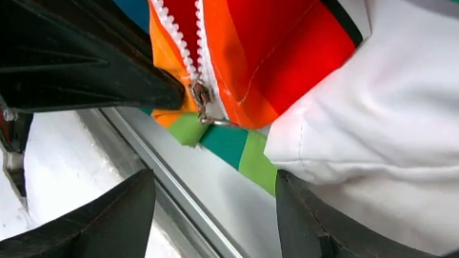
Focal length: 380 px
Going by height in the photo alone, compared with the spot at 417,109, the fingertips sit lower.
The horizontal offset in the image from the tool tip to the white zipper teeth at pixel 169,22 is 2 cm to the left.
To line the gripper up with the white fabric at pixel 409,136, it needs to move 6 cm to the right.
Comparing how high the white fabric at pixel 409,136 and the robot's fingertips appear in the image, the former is higher.
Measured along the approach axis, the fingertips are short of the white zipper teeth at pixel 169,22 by 5 cm.
